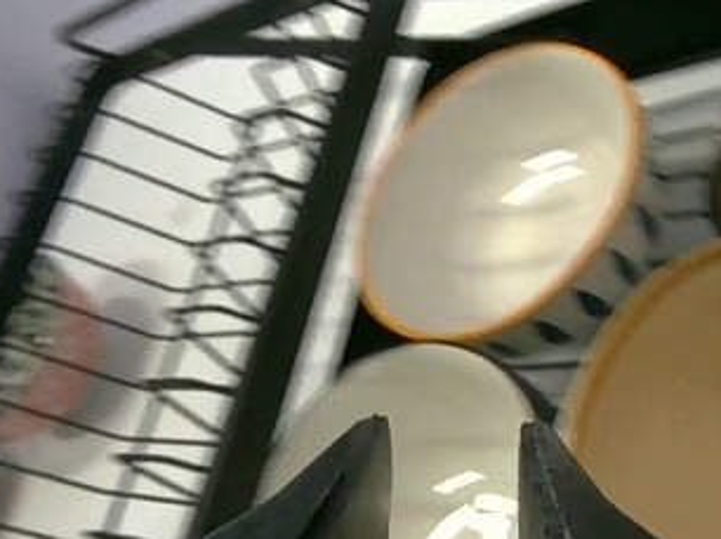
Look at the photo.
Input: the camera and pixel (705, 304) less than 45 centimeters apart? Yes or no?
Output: Yes
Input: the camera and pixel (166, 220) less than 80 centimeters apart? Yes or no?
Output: Yes
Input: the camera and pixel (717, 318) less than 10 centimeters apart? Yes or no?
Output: No
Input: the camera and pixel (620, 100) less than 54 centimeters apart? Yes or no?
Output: Yes
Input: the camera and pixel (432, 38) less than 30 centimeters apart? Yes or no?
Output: No
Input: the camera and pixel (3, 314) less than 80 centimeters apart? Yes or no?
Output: Yes
